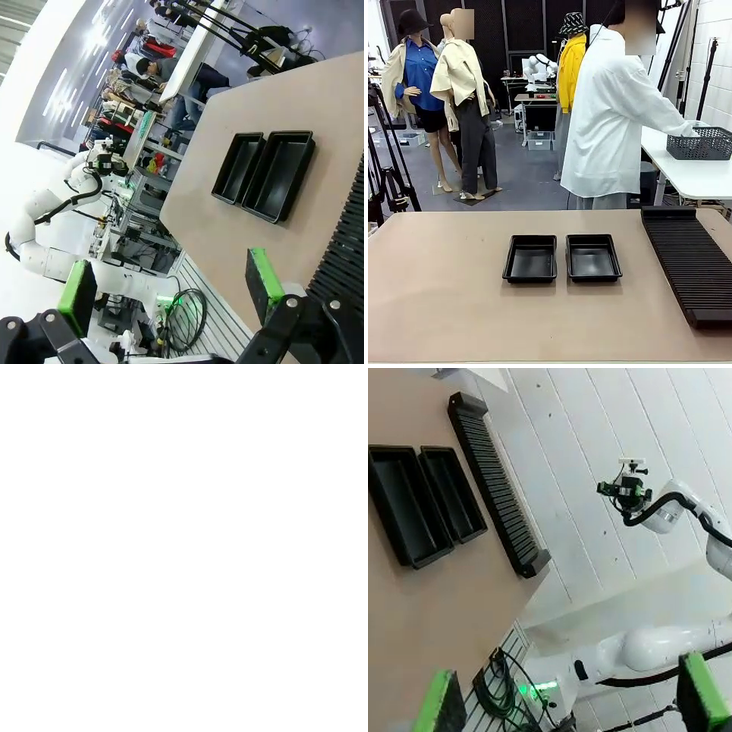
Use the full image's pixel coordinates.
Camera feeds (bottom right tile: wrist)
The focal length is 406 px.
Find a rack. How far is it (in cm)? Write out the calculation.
Position in the image: (496, 482)
Opposite edges: (459, 392), (536, 574)
Size in the image = √((536 - 459)² + (574 - 392)²) = 198 px
Physical size ≈ 48.0 cm
Depth = focal length · physical size / size in the image = 406 · 48.0 / 198 = 98.4 cm
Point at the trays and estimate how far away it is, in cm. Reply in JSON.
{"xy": [424, 501], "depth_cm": 63.9}
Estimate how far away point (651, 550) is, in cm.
216.4
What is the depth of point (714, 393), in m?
2.01
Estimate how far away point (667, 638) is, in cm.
100.3
